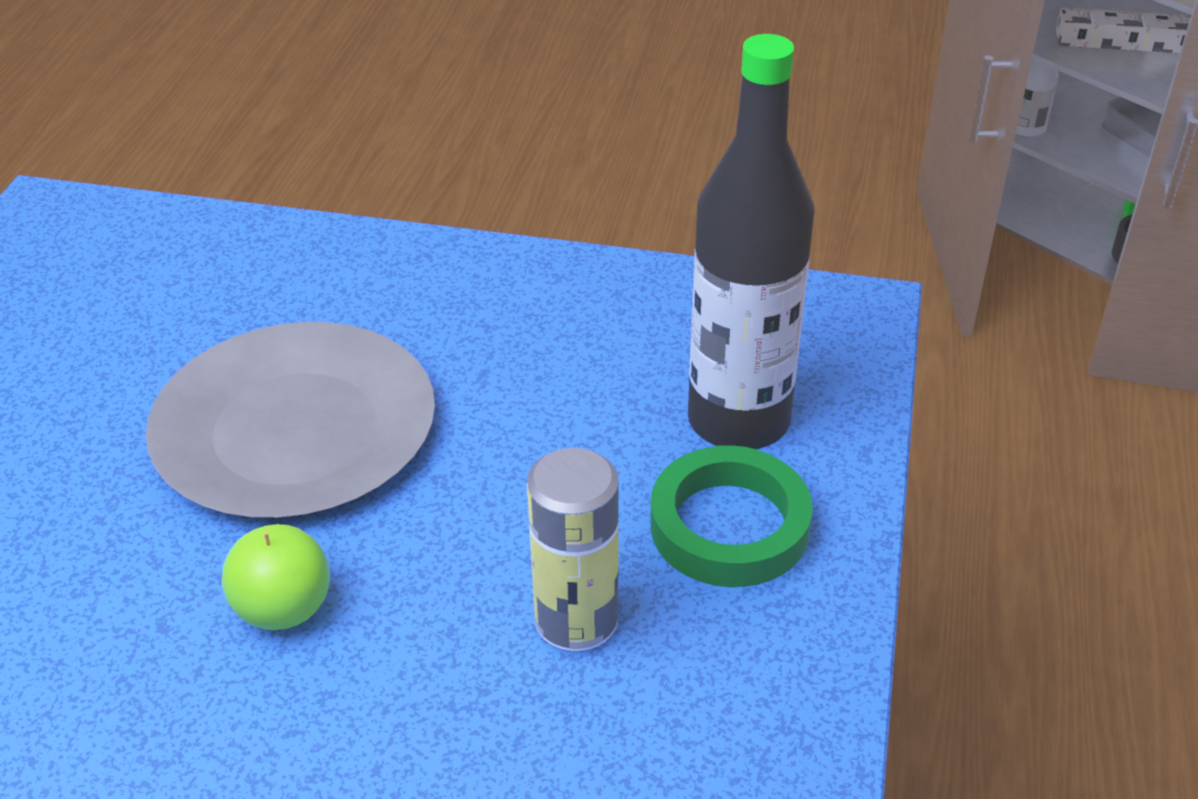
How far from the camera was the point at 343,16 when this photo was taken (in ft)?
9.210

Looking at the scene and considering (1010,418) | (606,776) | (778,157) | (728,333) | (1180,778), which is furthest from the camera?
(1010,418)

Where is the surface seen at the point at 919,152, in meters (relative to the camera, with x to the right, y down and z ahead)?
(0.537, -0.413, 2.444)

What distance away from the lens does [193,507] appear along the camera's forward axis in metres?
1.009

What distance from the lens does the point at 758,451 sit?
3.317ft

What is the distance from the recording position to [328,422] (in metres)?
1.065

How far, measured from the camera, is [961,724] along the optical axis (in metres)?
1.608

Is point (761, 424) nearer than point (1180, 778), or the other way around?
point (761, 424)

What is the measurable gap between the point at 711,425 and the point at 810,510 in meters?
0.107

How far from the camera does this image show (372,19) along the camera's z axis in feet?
9.180

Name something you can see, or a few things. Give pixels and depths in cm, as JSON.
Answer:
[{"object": "can", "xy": [574, 547], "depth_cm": 84.4}, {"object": "plate", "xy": [290, 419], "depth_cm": 106.7}]

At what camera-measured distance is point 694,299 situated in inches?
39.01

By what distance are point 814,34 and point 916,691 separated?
1500 millimetres

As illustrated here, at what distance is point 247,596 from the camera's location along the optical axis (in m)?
0.892

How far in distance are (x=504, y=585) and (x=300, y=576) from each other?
0.136 meters

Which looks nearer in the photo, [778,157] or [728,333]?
[778,157]

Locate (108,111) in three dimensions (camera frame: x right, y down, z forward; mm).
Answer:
(-860, -504, 2558)

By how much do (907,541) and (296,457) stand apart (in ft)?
3.222
